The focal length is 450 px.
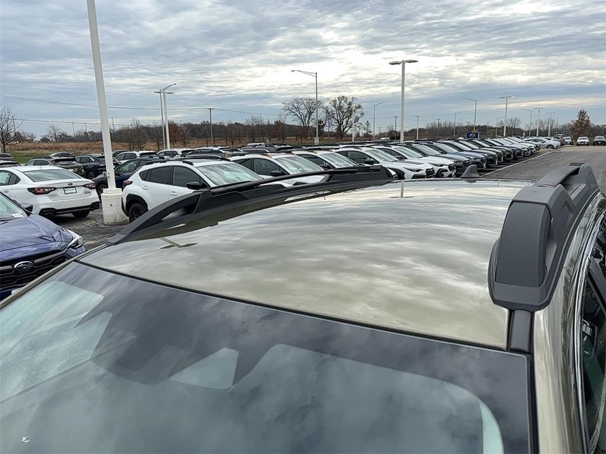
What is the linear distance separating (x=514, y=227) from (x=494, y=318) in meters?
0.24

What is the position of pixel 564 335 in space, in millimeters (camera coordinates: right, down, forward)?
(605, 252, 1036)

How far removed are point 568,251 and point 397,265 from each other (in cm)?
54

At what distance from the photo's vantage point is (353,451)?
938mm

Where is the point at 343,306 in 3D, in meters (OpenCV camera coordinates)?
(0.10, 0.20, 1.12)

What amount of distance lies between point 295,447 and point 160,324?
556mm

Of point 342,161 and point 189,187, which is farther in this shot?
point 342,161

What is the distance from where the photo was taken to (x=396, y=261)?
1.30m

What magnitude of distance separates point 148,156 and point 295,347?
26281mm

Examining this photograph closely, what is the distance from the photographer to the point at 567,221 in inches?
56.6

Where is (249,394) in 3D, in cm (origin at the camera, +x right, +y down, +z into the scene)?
(-13, 42, 112)

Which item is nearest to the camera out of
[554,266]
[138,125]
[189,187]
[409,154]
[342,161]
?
[554,266]

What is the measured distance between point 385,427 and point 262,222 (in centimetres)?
108

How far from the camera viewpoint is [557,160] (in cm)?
3755

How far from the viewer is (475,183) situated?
3.02m

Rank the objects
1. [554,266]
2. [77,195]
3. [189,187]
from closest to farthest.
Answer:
[554,266] < [189,187] < [77,195]

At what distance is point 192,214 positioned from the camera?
2170 mm

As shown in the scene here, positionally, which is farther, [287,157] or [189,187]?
[287,157]

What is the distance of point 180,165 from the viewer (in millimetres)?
10697

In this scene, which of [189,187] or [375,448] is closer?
[375,448]

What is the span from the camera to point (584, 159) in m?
38.2

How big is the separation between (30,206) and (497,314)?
801 cm

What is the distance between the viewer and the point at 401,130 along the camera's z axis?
33.5 metres
